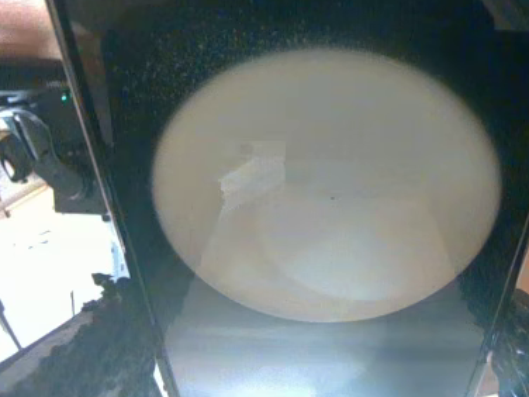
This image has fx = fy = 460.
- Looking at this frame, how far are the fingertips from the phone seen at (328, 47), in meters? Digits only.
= 0.058
